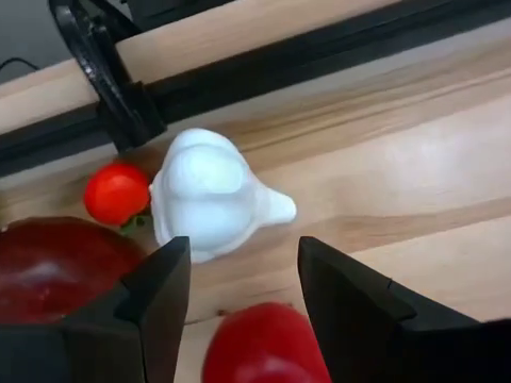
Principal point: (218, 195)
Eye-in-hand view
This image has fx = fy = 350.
camera frame is x right, y down, z forward. where is the dark red apple, in inches?
Answer:
(-2.8, 1.2, 5.5)
vector from the fingertips to the white garlic, camera axes (x right, y down, z forward), in inches?
Answer:
(-0.5, -0.8, 0.9)
